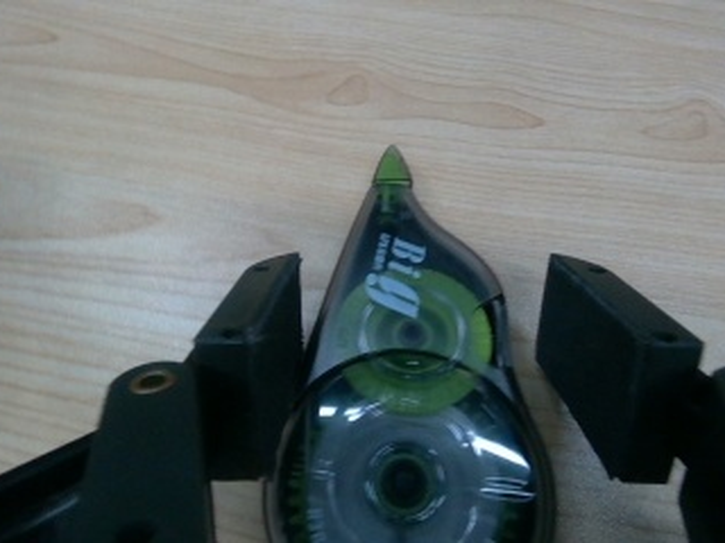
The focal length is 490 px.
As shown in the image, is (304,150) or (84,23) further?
(84,23)

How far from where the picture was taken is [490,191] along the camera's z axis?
0.13 metres

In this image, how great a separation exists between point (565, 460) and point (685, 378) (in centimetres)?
3.8

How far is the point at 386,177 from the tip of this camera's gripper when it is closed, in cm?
3.1

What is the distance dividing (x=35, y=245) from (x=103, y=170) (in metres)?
0.03

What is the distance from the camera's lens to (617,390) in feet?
0.23

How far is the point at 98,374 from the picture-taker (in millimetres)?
108

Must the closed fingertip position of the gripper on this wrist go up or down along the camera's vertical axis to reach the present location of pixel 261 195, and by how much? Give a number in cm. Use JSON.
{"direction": "up", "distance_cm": 2.7}

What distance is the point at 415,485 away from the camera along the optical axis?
8.2 centimetres

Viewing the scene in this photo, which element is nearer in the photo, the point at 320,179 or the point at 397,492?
the point at 397,492

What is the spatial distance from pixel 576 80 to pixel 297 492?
143 mm

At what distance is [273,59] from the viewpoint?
0.526ft

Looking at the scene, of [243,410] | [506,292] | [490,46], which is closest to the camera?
[243,410]

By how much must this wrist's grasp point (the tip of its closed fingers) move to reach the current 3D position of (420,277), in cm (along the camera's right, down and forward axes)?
(0.1, -0.5, -1.0)

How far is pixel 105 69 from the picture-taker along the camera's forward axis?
0.16 meters

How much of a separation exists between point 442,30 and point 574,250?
0.305 feet

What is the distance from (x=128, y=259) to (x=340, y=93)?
0.08 meters

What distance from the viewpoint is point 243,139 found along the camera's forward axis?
0.14 metres

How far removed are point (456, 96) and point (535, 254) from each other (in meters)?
0.06

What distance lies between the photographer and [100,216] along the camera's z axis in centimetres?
13.0

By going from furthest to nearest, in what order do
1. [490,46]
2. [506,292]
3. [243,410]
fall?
[490,46] → [506,292] → [243,410]

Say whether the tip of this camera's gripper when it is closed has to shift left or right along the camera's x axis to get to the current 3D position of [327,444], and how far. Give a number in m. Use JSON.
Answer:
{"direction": "left", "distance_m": 0.017}

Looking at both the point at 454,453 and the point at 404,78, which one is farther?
the point at 404,78

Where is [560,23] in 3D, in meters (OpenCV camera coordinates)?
(0.068, -0.086, 0.167)

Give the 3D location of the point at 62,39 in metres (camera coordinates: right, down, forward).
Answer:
(-0.102, -0.079, 0.168)

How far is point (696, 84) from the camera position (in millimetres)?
150

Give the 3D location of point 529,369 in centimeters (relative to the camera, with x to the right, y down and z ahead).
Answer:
(3.3, 2.0, 9.8)
